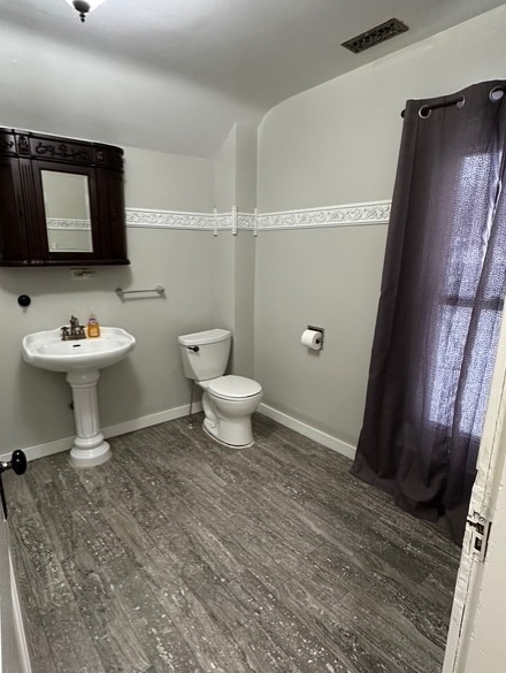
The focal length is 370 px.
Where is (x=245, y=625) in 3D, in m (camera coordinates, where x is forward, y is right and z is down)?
(1.37, -0.03, 1.08)

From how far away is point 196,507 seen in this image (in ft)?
6.59

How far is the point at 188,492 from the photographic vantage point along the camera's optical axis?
213 centimetres

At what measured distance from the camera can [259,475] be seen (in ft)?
7.55

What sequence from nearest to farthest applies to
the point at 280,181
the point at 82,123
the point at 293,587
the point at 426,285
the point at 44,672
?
the point at 44,672 → the point at 293,587 → the point at 426,285 → the point at 82,123 → the point at 280,181

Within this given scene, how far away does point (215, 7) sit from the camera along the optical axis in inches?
63.2

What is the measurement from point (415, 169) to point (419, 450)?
55.2 inches

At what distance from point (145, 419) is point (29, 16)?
2.37 m

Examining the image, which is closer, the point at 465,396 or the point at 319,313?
the point at 465,396

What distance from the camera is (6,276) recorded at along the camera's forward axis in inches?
84.2

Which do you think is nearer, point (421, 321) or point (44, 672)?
point (44, 672)

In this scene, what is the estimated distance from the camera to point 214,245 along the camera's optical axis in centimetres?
297

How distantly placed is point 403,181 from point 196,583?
207 centimetres

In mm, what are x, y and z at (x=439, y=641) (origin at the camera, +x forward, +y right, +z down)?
(1334, 676, 1103)

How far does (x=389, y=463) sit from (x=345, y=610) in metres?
0.87

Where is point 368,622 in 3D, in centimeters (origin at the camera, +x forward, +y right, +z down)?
(139, 44, 108)

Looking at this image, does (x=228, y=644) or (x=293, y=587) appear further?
(x=293, y=587)

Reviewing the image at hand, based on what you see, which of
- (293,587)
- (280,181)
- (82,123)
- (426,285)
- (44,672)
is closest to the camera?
(44,672)

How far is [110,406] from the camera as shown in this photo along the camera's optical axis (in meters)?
2.68

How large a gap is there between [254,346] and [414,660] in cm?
218

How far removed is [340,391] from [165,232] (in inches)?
65.4

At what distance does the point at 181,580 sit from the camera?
5.11 ft

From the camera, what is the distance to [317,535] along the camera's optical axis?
1824mm
